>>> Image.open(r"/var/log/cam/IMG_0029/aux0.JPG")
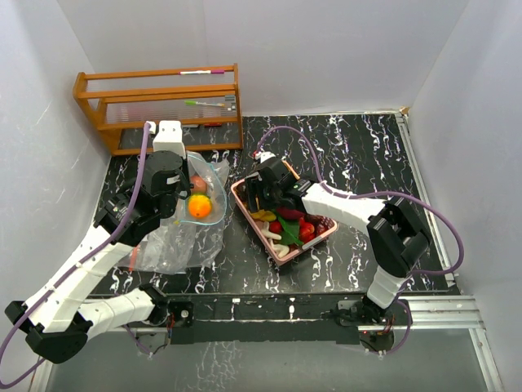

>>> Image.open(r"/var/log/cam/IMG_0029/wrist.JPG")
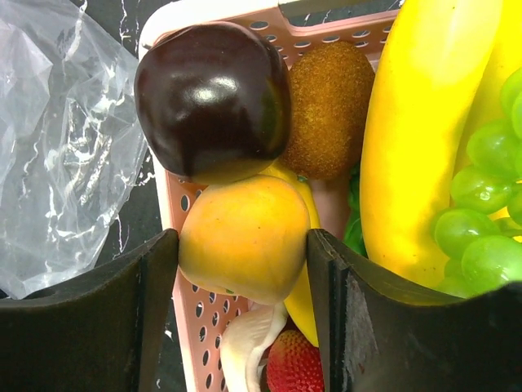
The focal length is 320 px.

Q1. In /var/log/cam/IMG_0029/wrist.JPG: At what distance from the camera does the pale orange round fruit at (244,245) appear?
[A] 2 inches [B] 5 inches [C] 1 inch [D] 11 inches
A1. [B] 5 inches

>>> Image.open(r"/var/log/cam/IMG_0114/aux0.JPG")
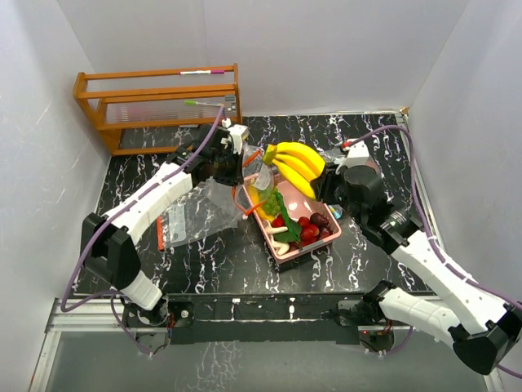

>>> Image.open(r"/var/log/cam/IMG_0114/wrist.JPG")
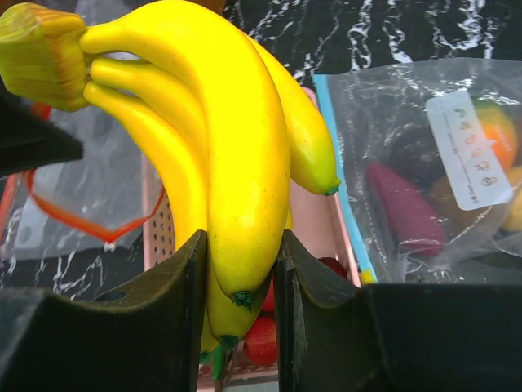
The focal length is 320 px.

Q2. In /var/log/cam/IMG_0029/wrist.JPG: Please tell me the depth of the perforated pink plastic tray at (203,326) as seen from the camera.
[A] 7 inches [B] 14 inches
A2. [A] 7 inches

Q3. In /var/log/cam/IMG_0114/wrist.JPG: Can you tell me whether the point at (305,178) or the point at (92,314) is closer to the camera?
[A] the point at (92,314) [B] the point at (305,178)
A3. [A] the point at (92,314)

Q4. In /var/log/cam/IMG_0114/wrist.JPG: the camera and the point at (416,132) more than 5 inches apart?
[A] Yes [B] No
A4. [A] Yes

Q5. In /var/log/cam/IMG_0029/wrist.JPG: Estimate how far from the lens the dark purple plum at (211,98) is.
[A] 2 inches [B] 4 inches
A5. [B] 4 inches

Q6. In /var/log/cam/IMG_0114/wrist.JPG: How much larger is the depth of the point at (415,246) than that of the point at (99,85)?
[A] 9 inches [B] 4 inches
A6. [B] 4 inches

